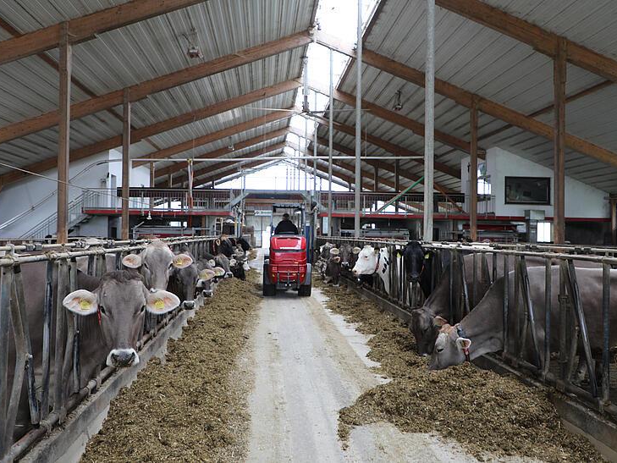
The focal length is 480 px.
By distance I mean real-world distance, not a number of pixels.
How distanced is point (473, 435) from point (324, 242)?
19.1 meters

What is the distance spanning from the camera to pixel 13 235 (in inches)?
965

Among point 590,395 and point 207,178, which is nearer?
point 590,395

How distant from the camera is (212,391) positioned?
4644 mm

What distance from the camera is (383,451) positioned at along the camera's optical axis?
3611mm

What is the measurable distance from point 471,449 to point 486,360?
6.71ft

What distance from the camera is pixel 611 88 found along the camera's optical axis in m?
16.0

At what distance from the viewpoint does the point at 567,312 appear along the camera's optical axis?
4.43 meters

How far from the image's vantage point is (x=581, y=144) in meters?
20.0

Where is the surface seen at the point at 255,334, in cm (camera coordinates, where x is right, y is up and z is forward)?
(-86, -167, 780)

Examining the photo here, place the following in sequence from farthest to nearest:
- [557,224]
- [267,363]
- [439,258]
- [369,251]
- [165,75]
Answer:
[165,75]
[557,224]
[369,251]
[439,258]
[267,363]

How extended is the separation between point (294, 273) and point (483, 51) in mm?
10948

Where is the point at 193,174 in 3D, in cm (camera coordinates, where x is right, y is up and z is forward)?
(-981, 483, 4116)

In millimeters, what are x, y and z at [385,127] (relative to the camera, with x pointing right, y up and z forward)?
(4707, 6362, 29532)

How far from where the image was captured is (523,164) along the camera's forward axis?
26.0 metres

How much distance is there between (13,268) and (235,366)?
340cm

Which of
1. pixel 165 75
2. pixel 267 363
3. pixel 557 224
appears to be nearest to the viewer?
pixel 267 363

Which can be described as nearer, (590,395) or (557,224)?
(590,395)

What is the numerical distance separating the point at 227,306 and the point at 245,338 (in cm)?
232

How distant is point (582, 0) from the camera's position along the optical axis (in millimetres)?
12649

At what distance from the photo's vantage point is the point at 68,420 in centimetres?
332

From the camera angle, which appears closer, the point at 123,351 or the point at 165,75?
the point at 123,351

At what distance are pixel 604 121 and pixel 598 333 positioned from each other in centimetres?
1661
